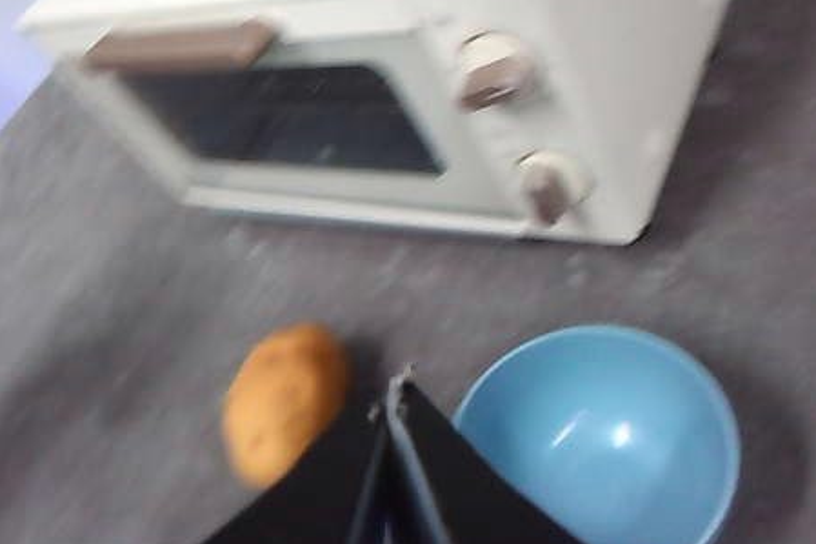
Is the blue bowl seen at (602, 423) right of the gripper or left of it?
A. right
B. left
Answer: A
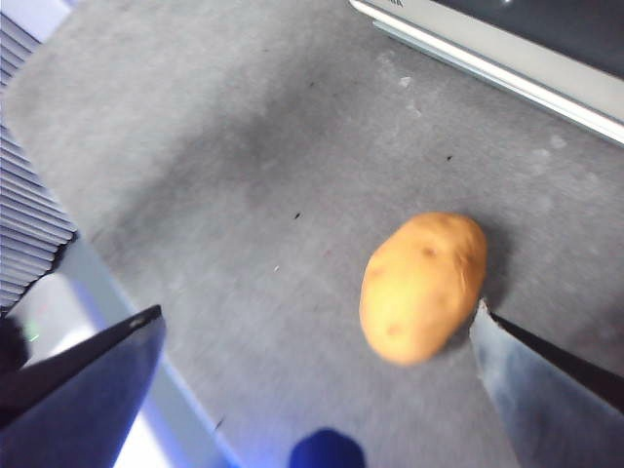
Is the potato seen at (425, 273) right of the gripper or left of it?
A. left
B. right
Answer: B
